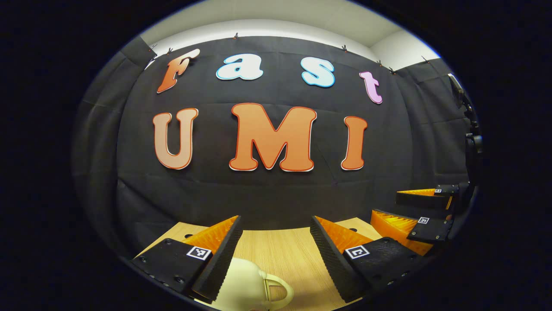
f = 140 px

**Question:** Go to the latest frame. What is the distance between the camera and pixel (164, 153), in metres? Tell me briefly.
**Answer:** 0.517 m, roughly.

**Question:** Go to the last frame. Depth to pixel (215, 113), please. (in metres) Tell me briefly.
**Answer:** Looks like 0.534 m.

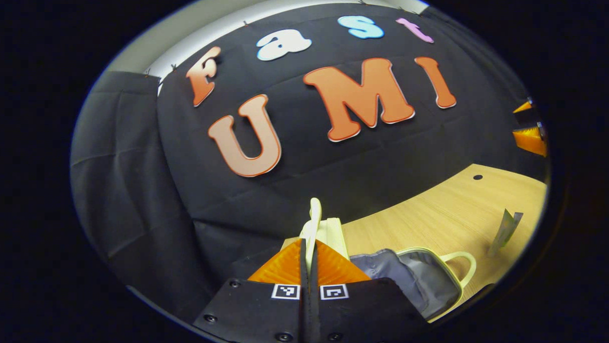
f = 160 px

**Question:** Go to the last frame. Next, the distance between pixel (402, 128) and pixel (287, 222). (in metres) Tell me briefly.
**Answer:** About 0.654 m apart.

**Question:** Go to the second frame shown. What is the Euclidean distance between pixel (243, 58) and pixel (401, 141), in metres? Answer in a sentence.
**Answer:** They're about 0.783 m apart.

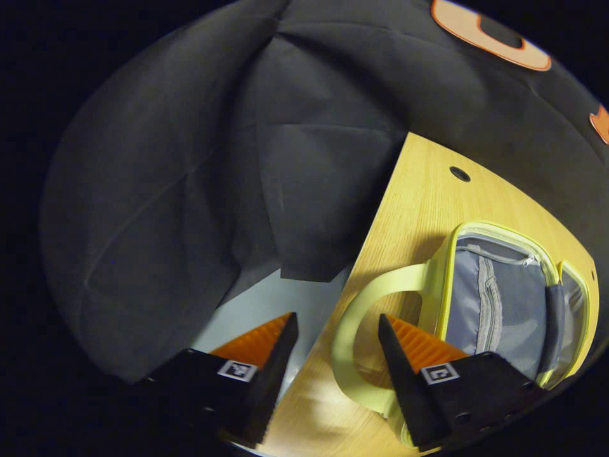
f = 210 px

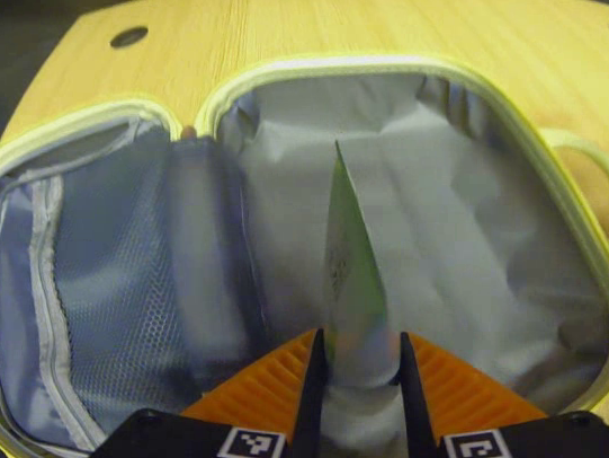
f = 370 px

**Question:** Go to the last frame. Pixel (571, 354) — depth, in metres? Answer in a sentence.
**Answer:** The depth is 0.179 m.

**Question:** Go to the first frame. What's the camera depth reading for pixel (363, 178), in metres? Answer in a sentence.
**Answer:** The camera is 0.683 m from pixel (363, 178).

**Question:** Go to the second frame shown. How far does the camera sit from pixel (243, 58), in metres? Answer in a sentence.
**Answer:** That's 0.484 m.

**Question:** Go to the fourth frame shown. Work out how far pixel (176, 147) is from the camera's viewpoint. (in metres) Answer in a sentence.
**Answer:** I'd estimate 0.202 m.

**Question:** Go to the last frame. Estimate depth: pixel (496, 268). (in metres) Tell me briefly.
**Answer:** About 0.225 m.

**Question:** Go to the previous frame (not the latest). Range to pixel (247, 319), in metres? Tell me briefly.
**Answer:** Roughly 0.817 m from the viewpoint.

